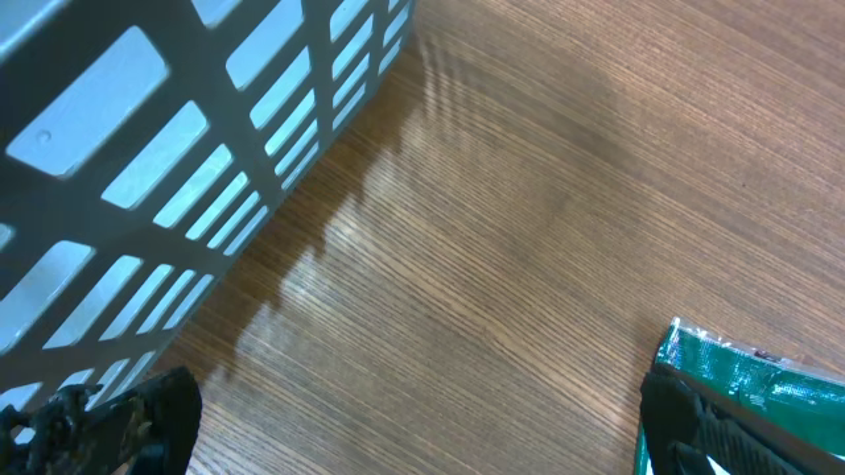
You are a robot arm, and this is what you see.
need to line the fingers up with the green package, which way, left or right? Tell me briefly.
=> It's right for the green package.
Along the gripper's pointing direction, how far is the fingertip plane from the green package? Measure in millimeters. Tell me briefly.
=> 104mm more.
